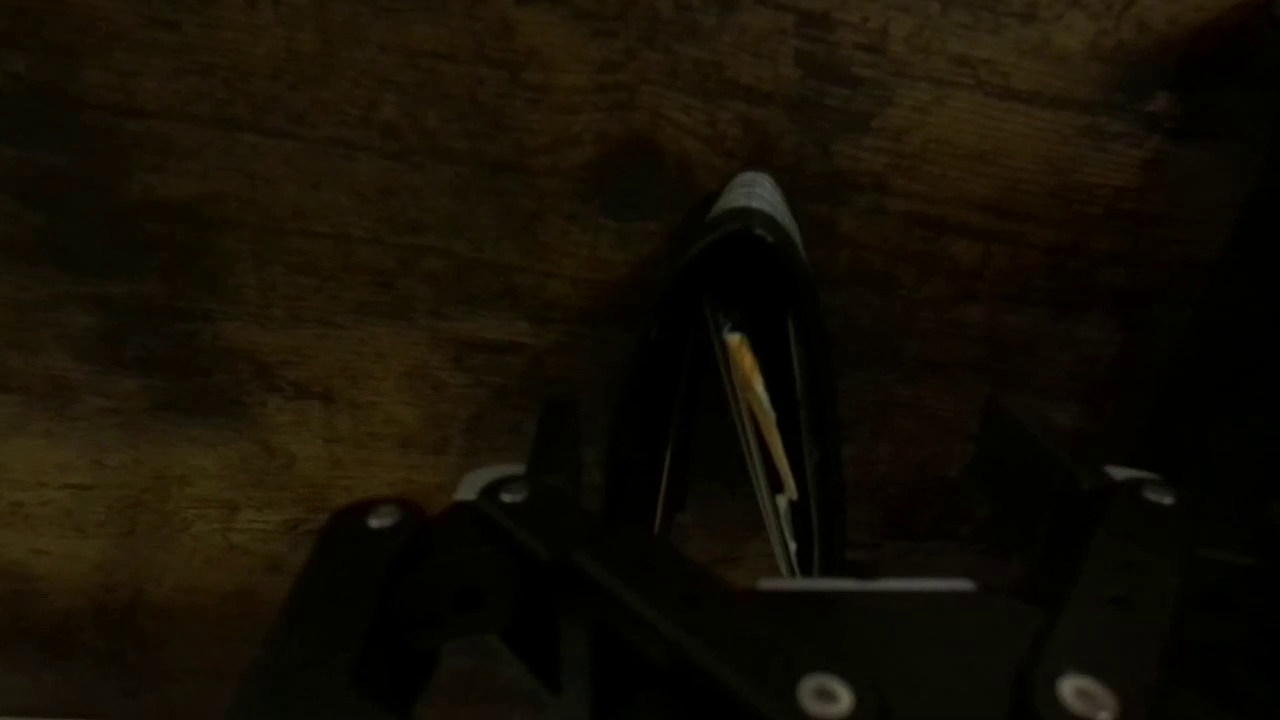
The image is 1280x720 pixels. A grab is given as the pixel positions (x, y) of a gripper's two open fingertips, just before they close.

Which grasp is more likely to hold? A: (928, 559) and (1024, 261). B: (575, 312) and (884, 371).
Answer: B

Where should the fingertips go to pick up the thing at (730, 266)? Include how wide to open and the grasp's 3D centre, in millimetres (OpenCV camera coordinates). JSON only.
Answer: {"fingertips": [[586, 349], [862, 382]], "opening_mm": 74, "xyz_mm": [22, 1, 192]}

